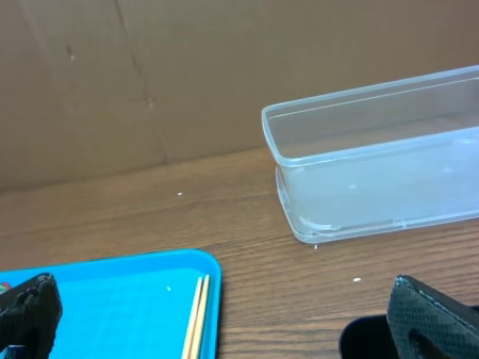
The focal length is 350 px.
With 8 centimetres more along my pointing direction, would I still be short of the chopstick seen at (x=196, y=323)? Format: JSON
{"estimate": true}

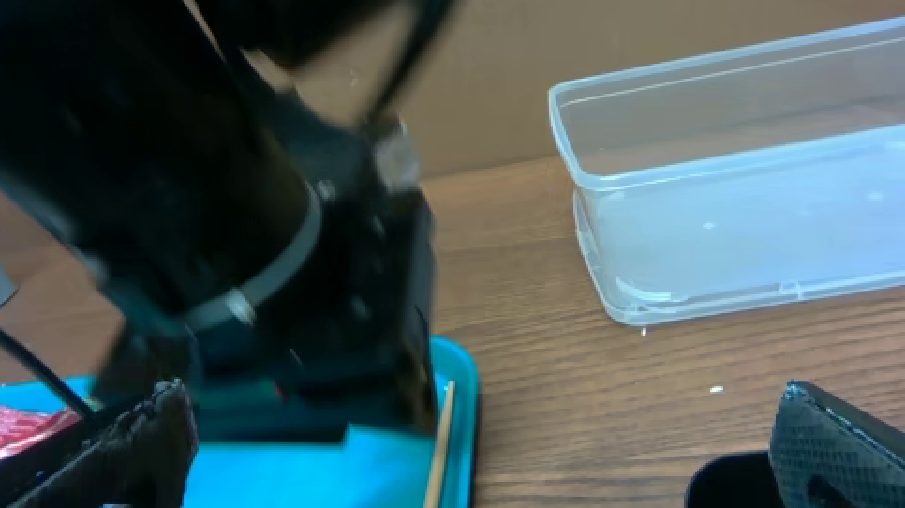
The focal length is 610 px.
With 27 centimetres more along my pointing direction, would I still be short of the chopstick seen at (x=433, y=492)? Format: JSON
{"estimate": false}

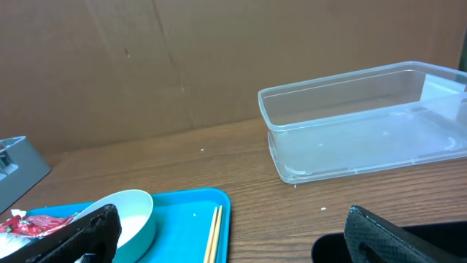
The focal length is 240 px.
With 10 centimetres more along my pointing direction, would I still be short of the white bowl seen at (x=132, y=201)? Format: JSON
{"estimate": true}

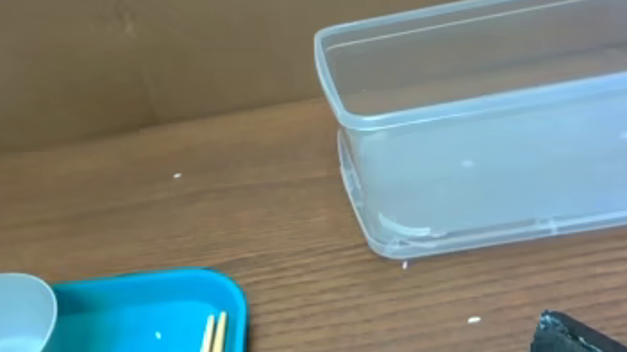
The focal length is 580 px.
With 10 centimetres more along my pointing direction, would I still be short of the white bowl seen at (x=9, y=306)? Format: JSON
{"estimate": true}

